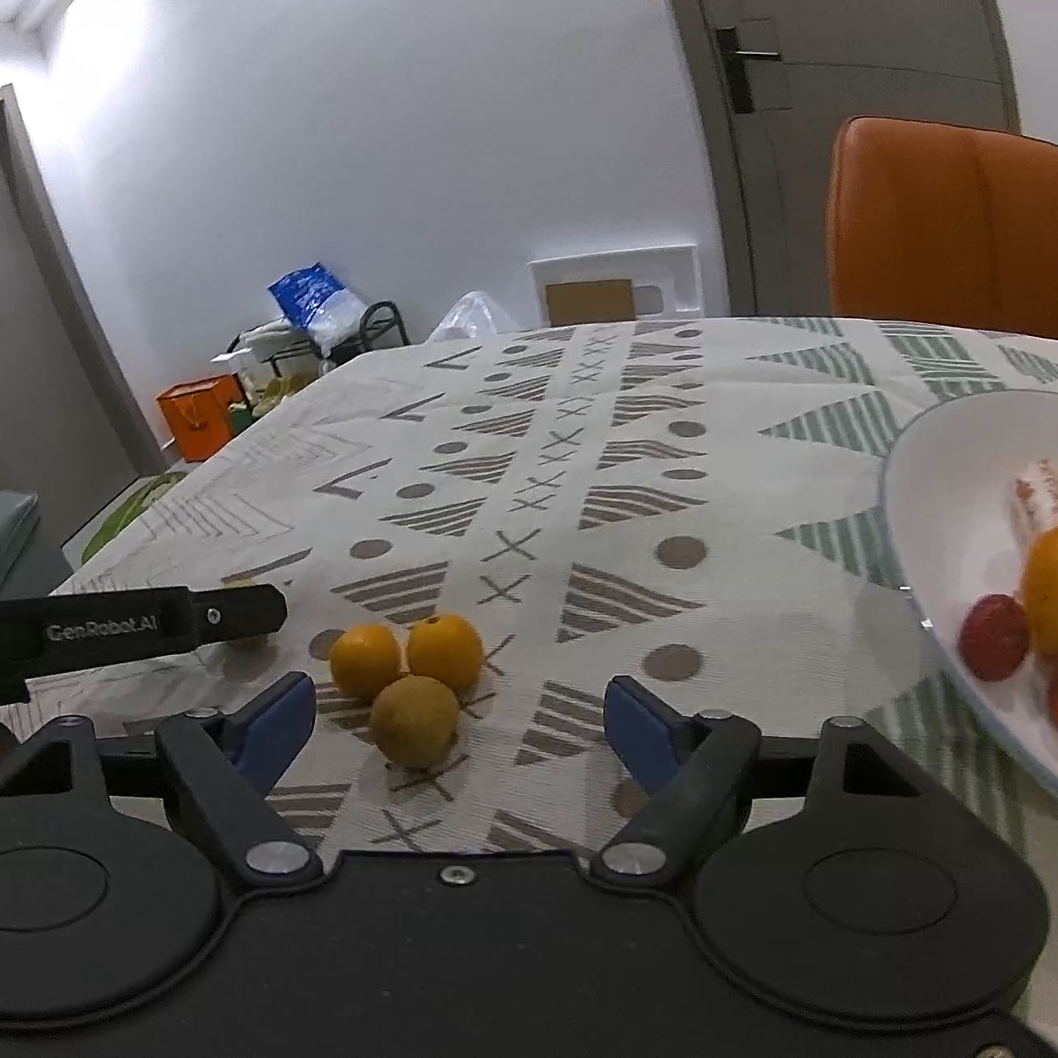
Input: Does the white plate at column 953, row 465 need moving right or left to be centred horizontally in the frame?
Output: left
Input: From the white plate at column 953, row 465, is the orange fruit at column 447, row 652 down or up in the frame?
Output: down
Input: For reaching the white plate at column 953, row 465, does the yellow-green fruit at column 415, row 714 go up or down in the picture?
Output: up
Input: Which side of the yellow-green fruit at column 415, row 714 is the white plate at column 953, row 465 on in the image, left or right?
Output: right
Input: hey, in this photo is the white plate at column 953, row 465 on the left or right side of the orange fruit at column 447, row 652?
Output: right
